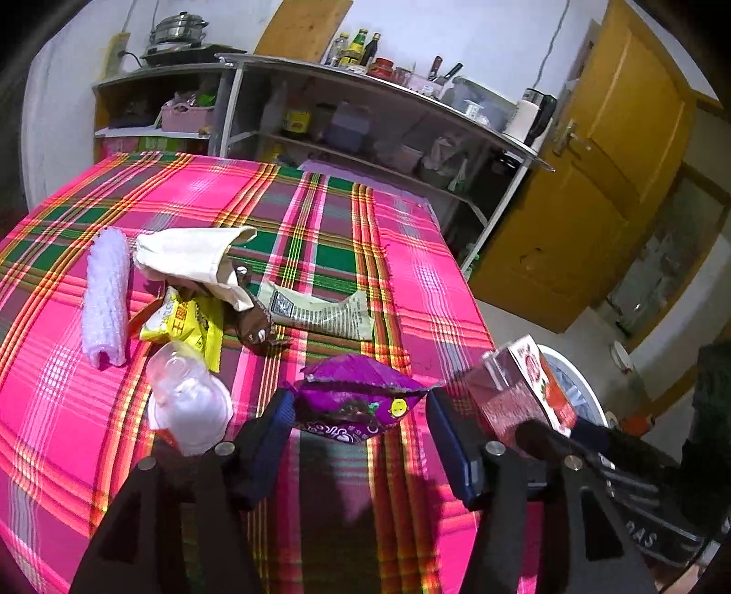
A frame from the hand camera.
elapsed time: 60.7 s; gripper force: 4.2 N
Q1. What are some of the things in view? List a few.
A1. Snack packets, plaid cloth, shelves, bottles, a door

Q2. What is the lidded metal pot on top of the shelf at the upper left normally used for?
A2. Cooking food

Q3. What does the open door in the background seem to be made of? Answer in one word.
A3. Wood

Q4. What's the distance from my viewpoint to point (x=528, y=410) in inches?
A4. About 5.2 in

Q5. Give me the range from the camera to point (x=398, y=525). Answer in inches.
A5. About 4.4 in

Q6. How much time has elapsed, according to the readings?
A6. 60.7 s

